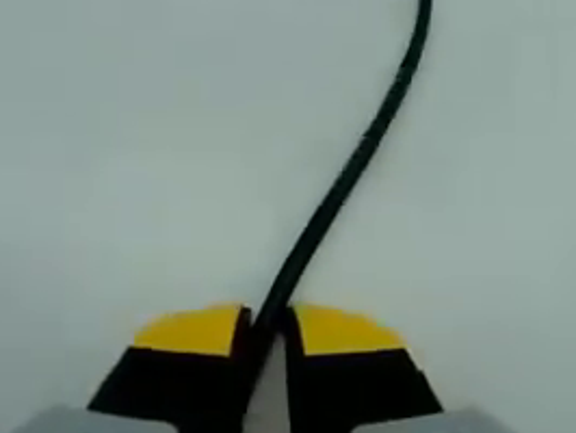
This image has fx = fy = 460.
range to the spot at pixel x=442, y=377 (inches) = 5.3
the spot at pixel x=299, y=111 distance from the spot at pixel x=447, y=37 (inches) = 3.3
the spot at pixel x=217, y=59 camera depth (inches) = 6.7
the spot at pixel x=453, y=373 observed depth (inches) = 5.3
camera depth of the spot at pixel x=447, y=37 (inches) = 7.4
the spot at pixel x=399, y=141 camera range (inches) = 6.5
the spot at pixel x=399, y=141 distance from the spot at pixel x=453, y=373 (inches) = 3.4
